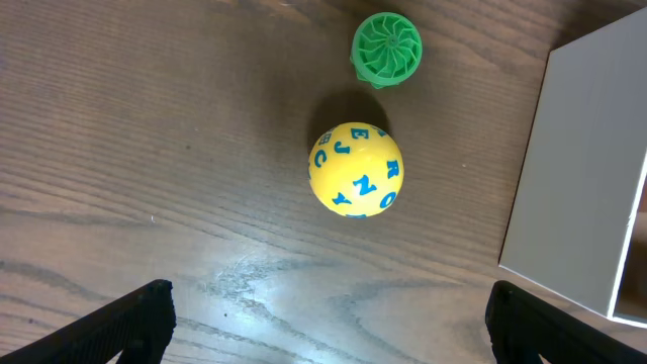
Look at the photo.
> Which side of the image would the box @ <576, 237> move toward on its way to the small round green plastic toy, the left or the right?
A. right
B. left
B
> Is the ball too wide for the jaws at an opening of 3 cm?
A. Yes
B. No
A
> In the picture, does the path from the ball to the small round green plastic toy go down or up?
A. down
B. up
B
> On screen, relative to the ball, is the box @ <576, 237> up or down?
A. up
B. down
B
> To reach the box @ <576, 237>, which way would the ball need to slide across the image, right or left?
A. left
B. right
B
